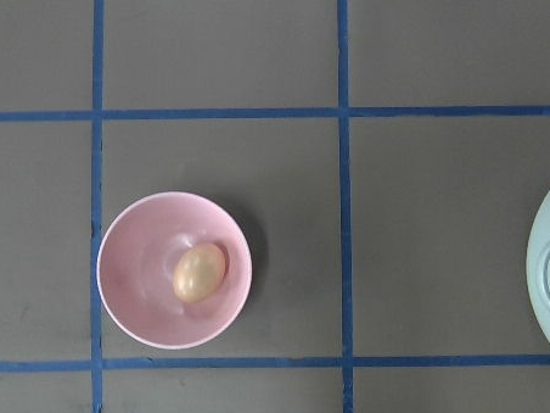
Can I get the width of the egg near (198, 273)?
The width across the egg near (198, 273) works out to 1.7 inches.
